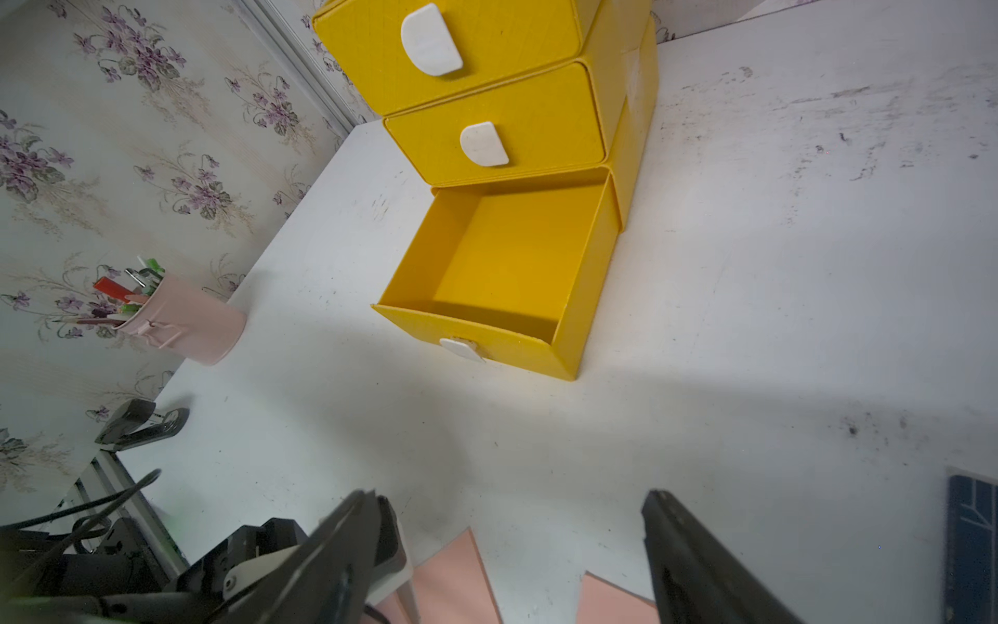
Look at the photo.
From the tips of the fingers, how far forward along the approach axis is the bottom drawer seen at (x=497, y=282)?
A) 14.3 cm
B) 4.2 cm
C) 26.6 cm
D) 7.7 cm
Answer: C
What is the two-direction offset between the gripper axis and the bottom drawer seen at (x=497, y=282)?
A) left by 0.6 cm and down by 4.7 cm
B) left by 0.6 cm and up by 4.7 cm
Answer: A
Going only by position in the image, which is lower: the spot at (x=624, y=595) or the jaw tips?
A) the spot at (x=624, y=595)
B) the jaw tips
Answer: A
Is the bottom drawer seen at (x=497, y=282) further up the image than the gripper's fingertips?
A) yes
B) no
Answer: A
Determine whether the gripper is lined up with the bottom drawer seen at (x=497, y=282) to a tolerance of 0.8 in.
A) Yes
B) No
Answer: B
